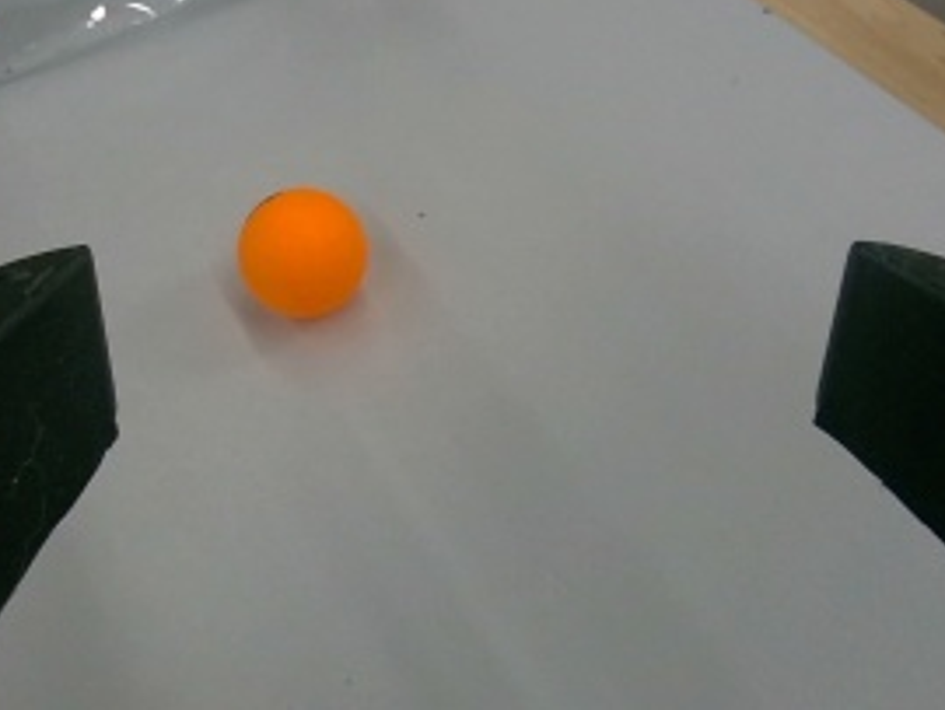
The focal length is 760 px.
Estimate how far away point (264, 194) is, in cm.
27.4
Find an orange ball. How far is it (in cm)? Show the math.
Position in the image: (302, 239)
Edge pixels: (239, 253), (365, 253)
Span in pixels = 365 − 239 = 126 px
True span ≈ 3.7 cm
Distance from the camera = focal length × true span ÷ span in pixels = 760 × 3.7 ÷ 126 = 22.3 cm
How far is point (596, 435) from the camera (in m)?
0.224
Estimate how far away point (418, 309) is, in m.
0.248
